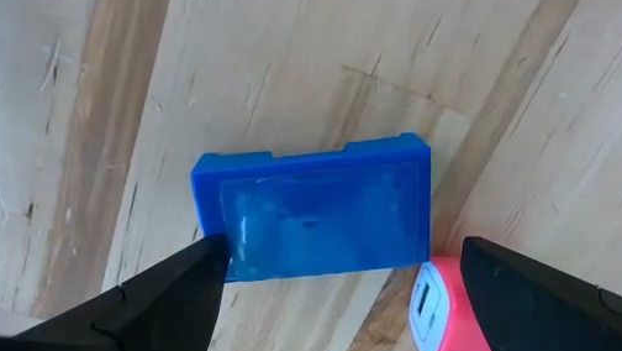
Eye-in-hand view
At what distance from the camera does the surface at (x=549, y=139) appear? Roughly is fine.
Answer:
Roughly 12cm
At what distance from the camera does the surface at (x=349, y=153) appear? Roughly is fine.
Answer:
Roughly 11cm
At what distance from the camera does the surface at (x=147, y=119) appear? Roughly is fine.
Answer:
Roughly 11cm
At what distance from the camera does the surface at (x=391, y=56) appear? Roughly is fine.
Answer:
Roughly 11cm
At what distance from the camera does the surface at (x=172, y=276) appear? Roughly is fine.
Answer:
Roughly 8cm
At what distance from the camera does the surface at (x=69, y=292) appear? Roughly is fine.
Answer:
Roughly 13cm
